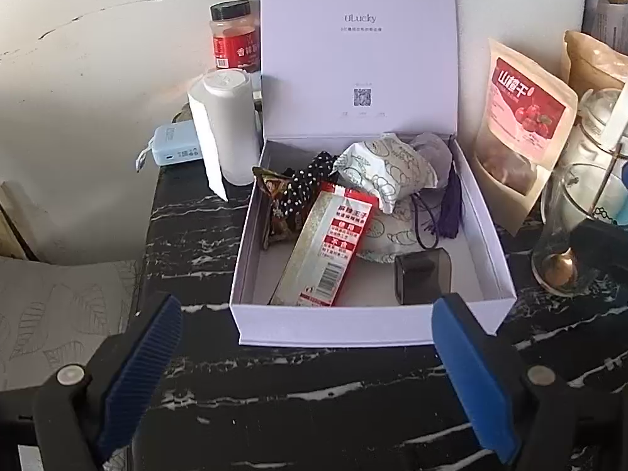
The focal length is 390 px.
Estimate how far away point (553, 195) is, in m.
0.32
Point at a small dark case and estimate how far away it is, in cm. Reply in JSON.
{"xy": [423, 275], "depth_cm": 32.0}
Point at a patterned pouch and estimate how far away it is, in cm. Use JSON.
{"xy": [382, 171], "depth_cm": 35.0}
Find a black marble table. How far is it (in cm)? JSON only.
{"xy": [313, 442], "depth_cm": 24.5}
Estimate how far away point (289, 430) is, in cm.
25.3
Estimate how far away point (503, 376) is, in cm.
7.2
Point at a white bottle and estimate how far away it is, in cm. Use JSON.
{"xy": [228, 133], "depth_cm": 42.3}
